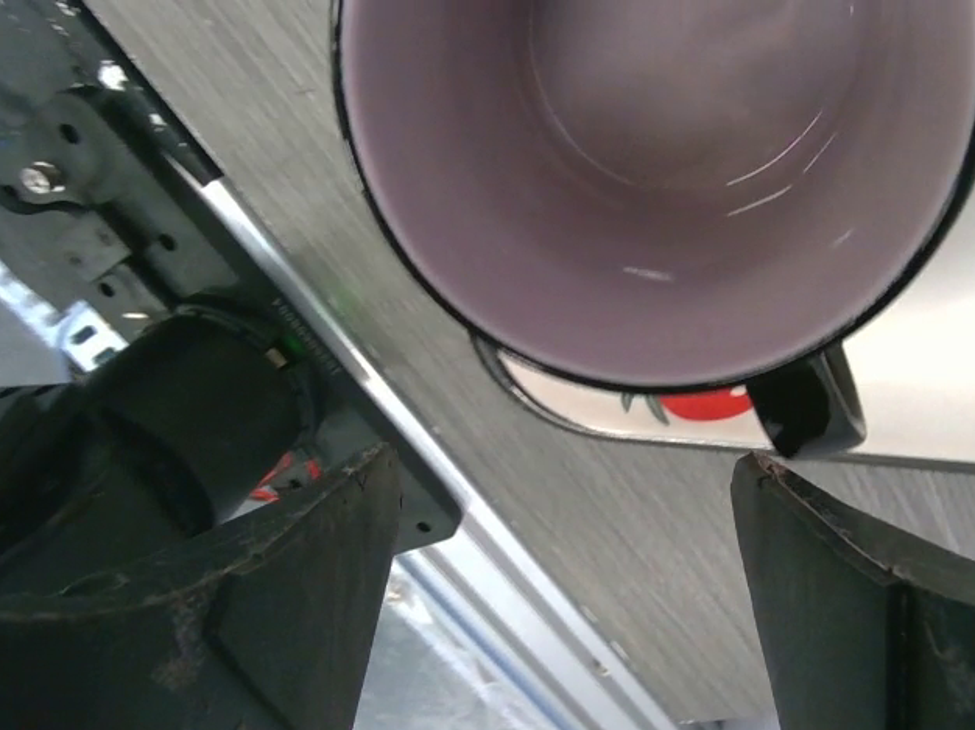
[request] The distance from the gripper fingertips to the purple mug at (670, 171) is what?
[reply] I'd put it at 3.3 inches.
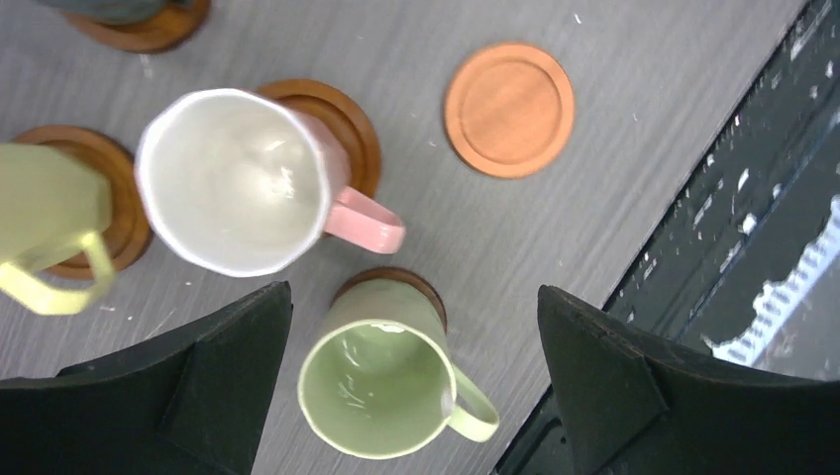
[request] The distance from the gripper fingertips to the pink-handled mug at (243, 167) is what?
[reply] I'd put it at 7.0 inches.
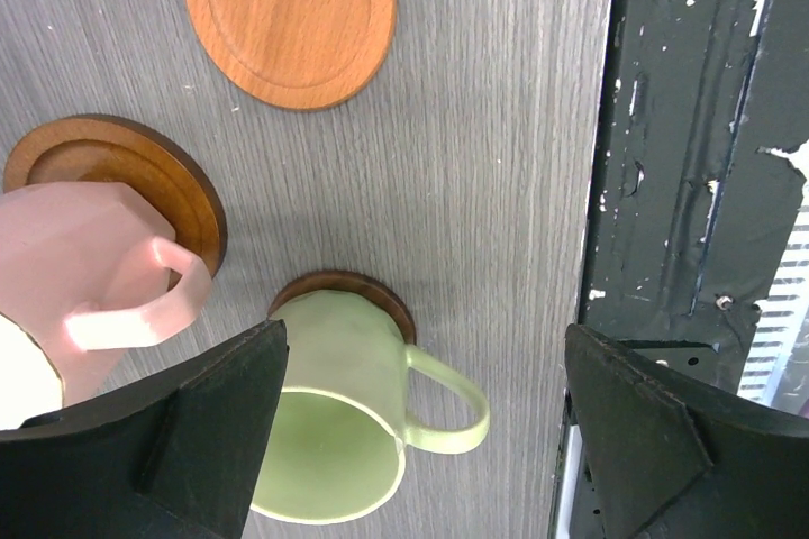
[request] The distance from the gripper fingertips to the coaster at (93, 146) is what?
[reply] I'd put it at 7.9 inches.
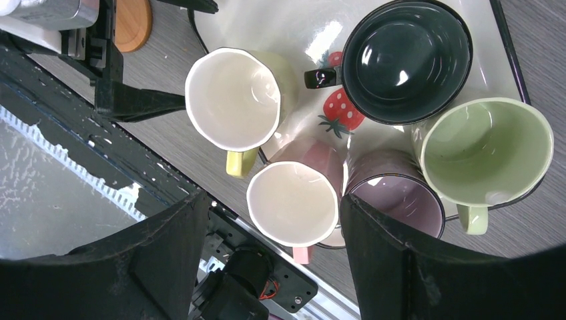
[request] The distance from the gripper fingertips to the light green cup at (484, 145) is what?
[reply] I'd put it at 9.9 inches.
